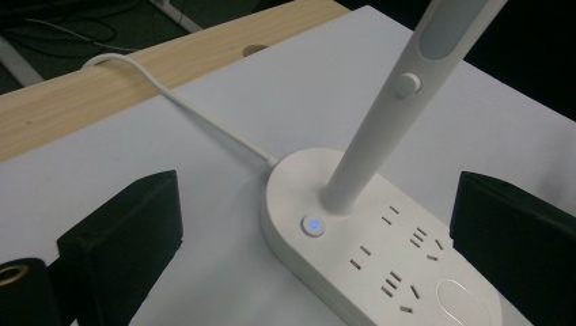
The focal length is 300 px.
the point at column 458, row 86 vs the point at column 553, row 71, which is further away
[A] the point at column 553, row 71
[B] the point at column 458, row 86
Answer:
A
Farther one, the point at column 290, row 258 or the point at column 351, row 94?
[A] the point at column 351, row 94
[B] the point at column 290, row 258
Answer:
A
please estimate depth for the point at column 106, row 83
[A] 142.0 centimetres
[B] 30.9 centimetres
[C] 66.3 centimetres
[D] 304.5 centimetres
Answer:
B
